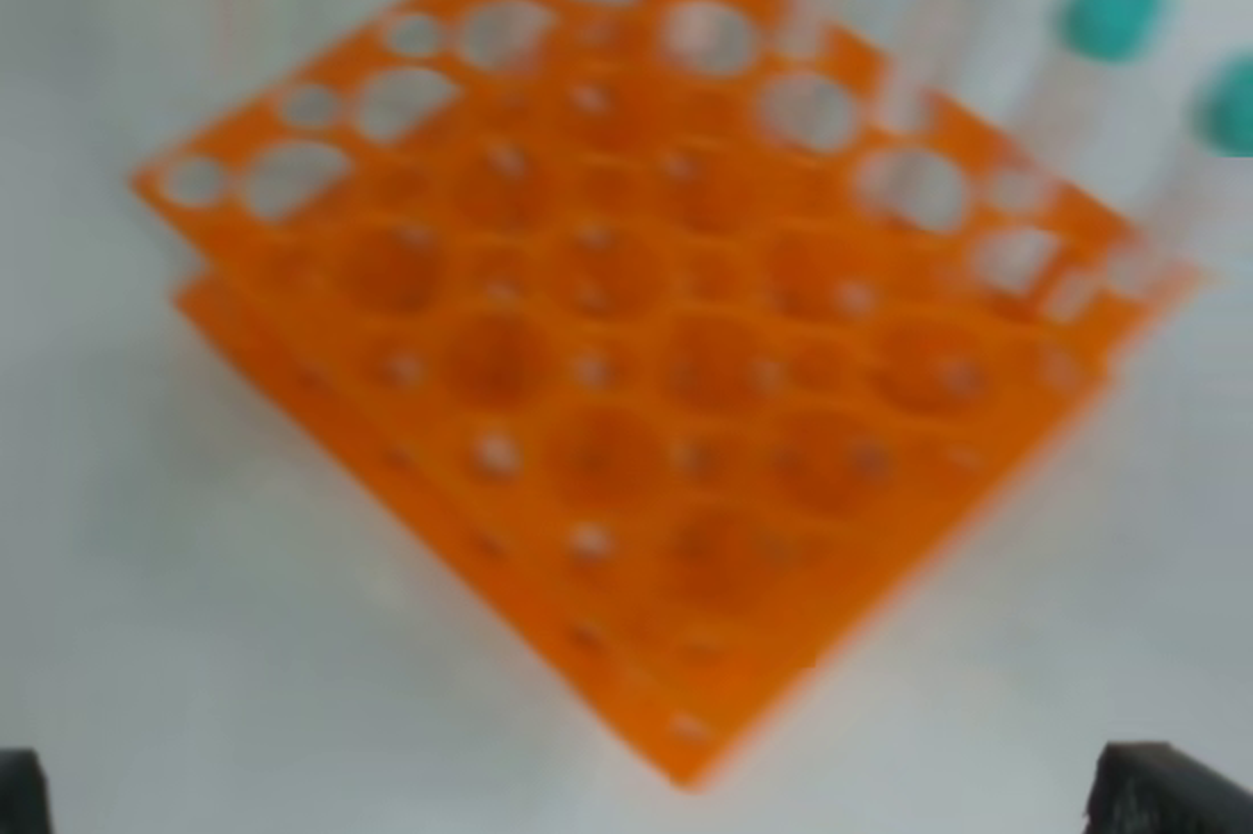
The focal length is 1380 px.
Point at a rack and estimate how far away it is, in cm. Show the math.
Position in the image: (661, 397)
Endpoints: (397, 513), (855, 36)
Size in the image = √((855 - 397)² + (513 - 36)²) = 661 px
True size ≈ 17.5 cm
Distance from the camera = focal length · true size / size in the image = 1380 · 17.5 / 661 = 36.5 cm
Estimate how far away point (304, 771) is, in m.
0.335
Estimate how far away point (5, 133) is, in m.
0.416
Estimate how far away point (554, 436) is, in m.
0.329
